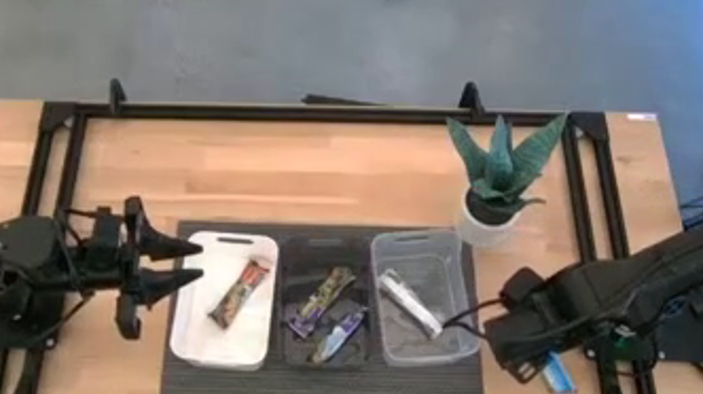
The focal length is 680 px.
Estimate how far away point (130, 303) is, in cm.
76.5
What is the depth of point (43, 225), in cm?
73.9
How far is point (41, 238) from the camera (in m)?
0.733
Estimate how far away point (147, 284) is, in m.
0.789
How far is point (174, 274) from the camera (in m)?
0.813
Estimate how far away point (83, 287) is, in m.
0.809
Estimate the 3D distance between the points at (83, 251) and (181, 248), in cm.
11.6
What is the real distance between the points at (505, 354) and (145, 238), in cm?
45.9
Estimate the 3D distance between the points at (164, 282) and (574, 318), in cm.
47.1
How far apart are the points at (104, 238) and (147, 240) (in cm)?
8.2
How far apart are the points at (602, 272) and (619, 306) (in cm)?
4.0
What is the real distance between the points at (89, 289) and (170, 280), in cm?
9.9
